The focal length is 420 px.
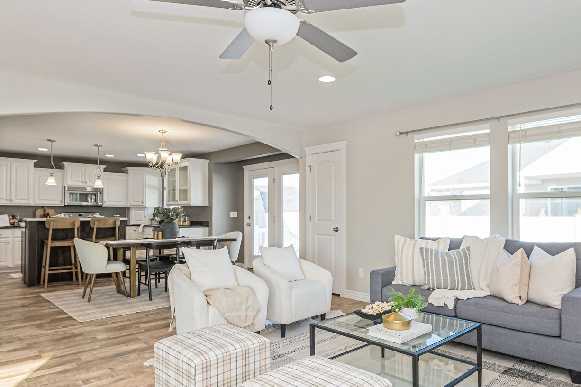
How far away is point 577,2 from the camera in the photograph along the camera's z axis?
94.6 inches

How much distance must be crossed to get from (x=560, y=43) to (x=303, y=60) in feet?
6.57

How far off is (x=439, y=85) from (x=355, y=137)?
1.65 metres

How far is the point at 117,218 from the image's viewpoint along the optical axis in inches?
300

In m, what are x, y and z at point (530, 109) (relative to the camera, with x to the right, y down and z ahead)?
(2.32, -0.81, 3.85)

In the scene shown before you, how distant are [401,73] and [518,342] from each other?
2441 mm

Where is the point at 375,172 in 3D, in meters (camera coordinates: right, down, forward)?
(1.11, -0.28, 5.28)

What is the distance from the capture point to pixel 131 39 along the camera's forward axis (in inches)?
123

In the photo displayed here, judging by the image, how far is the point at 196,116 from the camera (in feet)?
17.0

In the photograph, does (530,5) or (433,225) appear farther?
(433,225)

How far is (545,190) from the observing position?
382cm

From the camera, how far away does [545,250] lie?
3.50 meters

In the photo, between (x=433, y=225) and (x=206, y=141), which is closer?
(x=433, y=225)

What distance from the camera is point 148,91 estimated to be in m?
4.50

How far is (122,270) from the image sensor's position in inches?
237

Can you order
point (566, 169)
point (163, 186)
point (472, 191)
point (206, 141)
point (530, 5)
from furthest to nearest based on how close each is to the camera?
point (163, 186) → point (206, 141) → point (472, 191) → point (566, 169) → point (530, 5)

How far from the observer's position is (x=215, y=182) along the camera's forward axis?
30.0 feet

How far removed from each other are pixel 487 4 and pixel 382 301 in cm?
263

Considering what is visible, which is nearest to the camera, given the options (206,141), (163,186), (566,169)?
(566,169)

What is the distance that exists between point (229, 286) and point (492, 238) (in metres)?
2.43

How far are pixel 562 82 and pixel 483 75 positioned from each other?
72 centimetres

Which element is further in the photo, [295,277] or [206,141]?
[206,141]

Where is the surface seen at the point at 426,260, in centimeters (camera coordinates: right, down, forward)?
(129, 63, 382)
